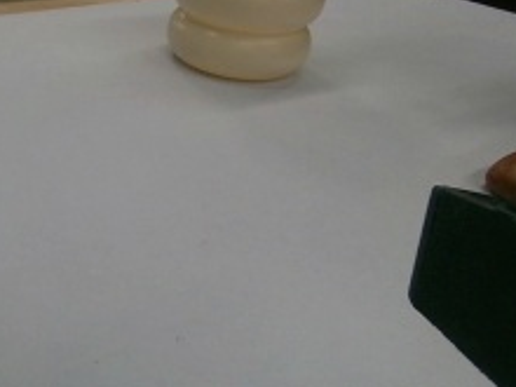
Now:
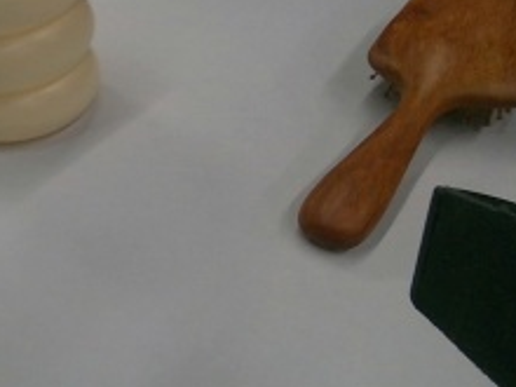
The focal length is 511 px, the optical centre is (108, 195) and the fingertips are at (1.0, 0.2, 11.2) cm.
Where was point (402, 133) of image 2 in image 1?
out of view
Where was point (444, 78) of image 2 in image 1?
out of view
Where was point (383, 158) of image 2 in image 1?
out of view
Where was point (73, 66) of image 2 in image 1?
[292, 32]
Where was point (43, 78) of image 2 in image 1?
[270, 29]
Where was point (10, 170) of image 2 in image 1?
[217, 95]
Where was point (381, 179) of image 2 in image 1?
out of view
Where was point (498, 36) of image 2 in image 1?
out of view
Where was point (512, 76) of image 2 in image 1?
out of view
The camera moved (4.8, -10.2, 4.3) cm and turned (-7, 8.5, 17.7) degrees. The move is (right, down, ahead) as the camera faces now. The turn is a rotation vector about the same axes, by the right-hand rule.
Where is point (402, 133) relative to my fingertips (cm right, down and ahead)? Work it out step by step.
Match in image 1: out of view, so can't triangulate
Depth by eye ≈ 23.7 cm
Right of the camera ≈ 13.8 cm
Down from the camera ≈ -2.9 cm
From the fingertips = (right, down, depth) - fingertips = (13.8, -2.9, 23.7) - (1.0, 0.2, 11.2) = (12.8, -3.1, 12.5) cm
If I closed now, would that point be between the fingertips? no
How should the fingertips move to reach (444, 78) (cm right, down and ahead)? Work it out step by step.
Match in image 1: out of view, so can't triangulate
Depth by eye ≈ 25.0 cm
Right of the camera ≈ 16.6 cm
Down from the camera ≈ -5.8 cm
From the fingertips = (right, down, depth) - fingertips = (16.6, -5.8, 25.0) - (1.0, 0.2, 11.2) = (15.6, -6.0, 13.8) cm
If I closed now, would that point be between the fingertips? no
